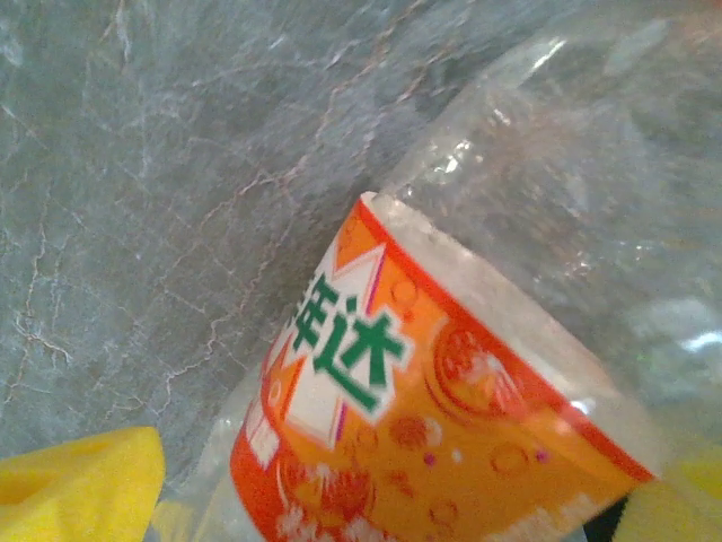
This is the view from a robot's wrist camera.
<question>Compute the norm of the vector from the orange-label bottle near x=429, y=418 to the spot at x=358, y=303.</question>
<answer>Roughly 2.1 cm in a straight line.</answer>
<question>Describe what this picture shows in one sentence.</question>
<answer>Yellow gripper fingers are near clear crinkled plastic with an orange printed wrapper bearing green and white Chinese lettering, in front of a grey veined surface.</answer>
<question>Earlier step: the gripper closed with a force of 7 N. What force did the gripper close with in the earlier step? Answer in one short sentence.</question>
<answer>The gripper closed with a force of 7 N.</answer>
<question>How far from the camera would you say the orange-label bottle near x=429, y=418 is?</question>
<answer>The camera is 6.5 cm from the orange-label bottle near x=429, y=418.</answer>
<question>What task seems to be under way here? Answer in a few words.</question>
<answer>Handling packaging waste, possibly sorting it</answer>
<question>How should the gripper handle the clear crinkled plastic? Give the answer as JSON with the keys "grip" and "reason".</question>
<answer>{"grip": "gentle but secure", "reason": "the thin plastic can crumple or slip"}</answer>
